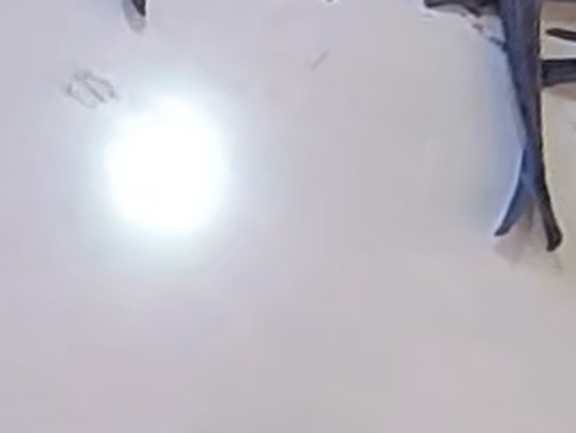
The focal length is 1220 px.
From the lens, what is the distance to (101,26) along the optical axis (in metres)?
0.384

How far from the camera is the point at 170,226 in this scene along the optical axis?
361 mm

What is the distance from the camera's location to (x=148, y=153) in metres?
0.370

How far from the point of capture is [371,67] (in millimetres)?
383

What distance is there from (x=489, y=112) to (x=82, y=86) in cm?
12.5

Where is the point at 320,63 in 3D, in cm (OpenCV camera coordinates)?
(1.0, -4.8, 38.2)

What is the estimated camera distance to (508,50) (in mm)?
381

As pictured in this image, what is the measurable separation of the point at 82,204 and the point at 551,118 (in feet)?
0.478

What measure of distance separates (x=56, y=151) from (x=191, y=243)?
5.1 cm

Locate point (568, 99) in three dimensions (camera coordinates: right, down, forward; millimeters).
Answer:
(86, -36, 379)

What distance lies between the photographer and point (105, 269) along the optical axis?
355 mm

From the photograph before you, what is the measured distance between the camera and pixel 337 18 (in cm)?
39.4

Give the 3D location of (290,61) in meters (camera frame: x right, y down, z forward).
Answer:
(0.001, -0.048, 0.381)

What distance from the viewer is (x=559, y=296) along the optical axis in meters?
0.345

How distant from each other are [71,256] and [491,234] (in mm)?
122

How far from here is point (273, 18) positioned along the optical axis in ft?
1.285

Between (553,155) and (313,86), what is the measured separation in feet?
0.248

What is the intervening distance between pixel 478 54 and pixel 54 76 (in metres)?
0.133
